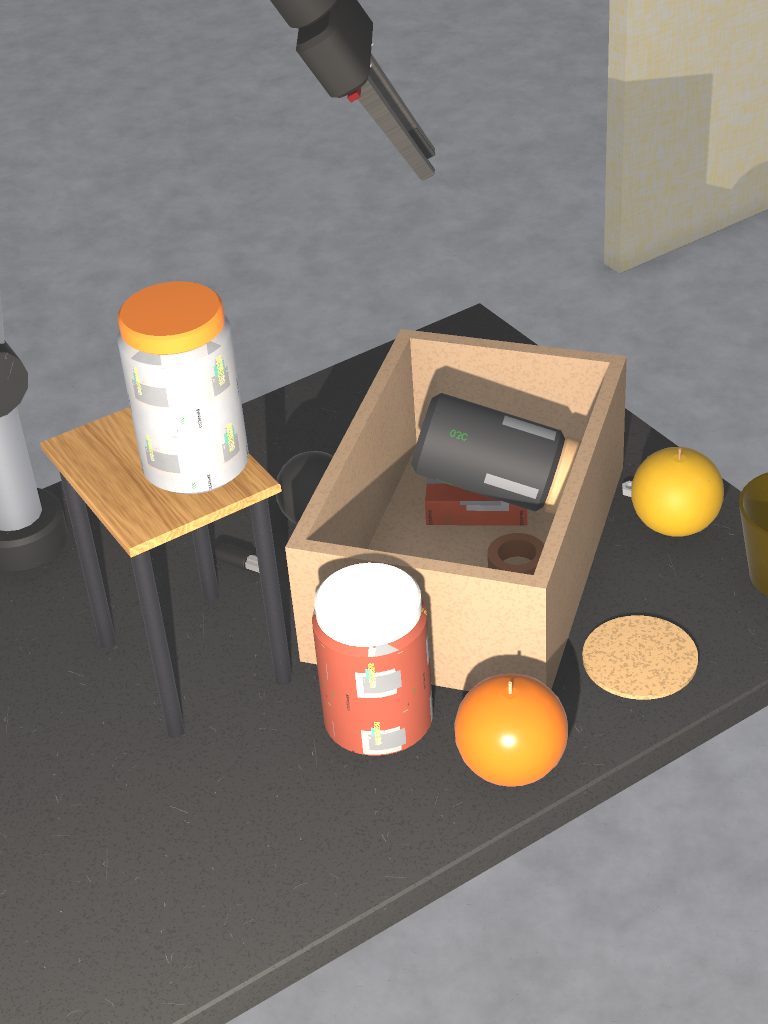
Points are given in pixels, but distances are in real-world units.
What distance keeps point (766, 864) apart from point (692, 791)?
13.6 centimetres

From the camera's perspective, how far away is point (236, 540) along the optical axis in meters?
1.480

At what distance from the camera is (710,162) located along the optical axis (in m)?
3.005

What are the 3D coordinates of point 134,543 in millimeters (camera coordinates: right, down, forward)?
(-171, 22, 1172)

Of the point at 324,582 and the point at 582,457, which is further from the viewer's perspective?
the point at 582,457

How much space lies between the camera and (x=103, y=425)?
128.0cm

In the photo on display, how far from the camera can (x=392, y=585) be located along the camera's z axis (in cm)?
123.2

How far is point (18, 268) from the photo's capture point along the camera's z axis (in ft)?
10.403

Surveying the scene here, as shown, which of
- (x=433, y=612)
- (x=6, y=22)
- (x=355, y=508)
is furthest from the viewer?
(x=6, y=22)

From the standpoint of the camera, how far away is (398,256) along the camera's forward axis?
311.9 centimetres

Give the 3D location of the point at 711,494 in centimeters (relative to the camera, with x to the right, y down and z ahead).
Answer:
(26.9, -1.4, 140.8)

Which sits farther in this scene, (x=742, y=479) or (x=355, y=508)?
(x=742, y=479)

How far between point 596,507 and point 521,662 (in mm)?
183

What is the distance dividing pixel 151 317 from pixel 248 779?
0.356 metres

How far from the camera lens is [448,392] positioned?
151.5cm

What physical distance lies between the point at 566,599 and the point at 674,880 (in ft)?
2.607

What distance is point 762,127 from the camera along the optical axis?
303.4 centimetres
